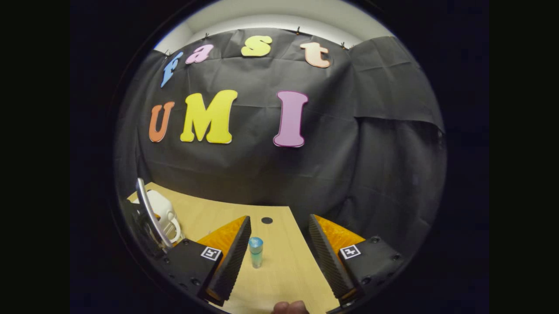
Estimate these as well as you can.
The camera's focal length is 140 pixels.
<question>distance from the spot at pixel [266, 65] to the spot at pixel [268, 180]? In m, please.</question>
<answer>0.78</answer>
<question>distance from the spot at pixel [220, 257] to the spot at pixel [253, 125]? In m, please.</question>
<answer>0.73</answer>
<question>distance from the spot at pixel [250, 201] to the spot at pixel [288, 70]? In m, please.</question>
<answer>0.92</answer>
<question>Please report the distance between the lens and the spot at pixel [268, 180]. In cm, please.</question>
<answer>79</answer>
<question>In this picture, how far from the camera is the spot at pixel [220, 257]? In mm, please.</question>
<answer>68</answer>
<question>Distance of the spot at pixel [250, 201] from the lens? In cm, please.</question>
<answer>82</answer>
